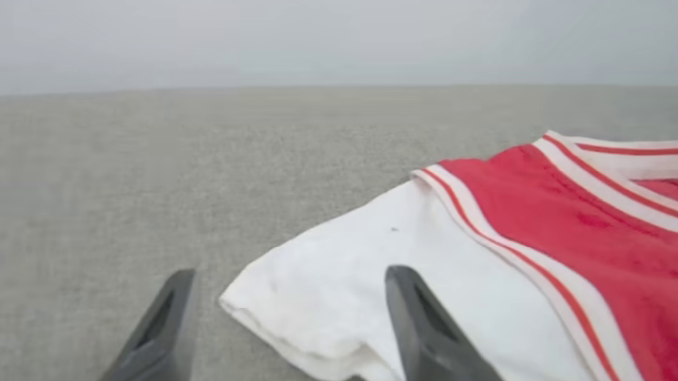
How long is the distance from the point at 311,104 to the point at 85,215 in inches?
6.59

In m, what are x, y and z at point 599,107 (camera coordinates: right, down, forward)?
(0.194, -0.061, 0.369)

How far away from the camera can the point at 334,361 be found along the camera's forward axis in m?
0.17

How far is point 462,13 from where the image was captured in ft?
1.62

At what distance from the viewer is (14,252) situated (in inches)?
8.17

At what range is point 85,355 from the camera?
173 millimetres

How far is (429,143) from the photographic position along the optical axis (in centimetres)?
30.5

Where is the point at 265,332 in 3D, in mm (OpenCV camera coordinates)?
(-29, 57, 184)

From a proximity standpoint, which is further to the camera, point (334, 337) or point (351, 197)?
point (351, 197)

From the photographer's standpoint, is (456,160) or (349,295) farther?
(456,160)

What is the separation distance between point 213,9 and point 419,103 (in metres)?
0.22

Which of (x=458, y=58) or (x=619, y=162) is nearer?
(x=619, y=162)

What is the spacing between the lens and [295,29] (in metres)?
0.46

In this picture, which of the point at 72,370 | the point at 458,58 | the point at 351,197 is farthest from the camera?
the point at 458,58

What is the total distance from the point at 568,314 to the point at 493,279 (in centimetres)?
3.0

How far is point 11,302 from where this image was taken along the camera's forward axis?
188 millimetres

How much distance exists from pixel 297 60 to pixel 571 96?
9.89 inches

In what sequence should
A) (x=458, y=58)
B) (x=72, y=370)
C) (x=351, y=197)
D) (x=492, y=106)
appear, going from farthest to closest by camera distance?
(x=458, y=58)
(x=492, y=106)
(x=351, y=197)
(x=72, y=370)

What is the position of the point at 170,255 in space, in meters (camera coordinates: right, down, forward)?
(-0.079, 0.030, 0.213)

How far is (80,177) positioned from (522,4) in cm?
45.2

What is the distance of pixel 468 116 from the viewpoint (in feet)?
1.11

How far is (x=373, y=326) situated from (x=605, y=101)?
0.30 metres

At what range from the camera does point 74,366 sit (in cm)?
16.9
